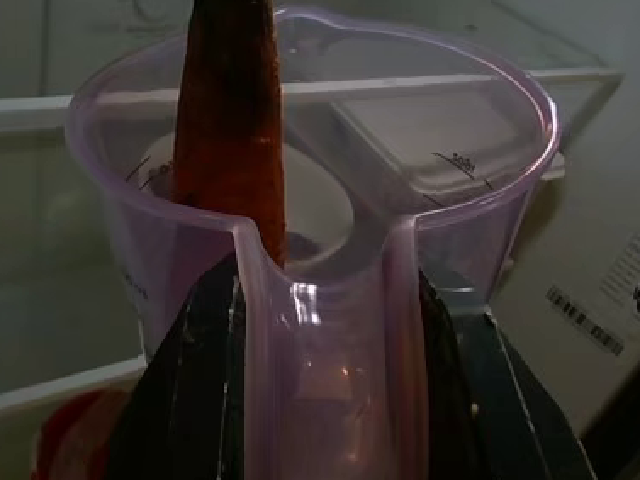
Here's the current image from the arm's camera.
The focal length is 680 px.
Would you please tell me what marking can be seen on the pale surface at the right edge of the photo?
There is a dark barcode-like marking with some small print near it.
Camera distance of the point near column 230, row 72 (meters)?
0.109
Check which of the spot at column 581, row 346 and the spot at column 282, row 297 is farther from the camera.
spot at column 581, row 346
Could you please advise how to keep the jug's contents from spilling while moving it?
Keep it upright and move slowly.
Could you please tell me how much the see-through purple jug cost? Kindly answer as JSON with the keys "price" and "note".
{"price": null, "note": "Sorry, the price can't be told from the photo."}
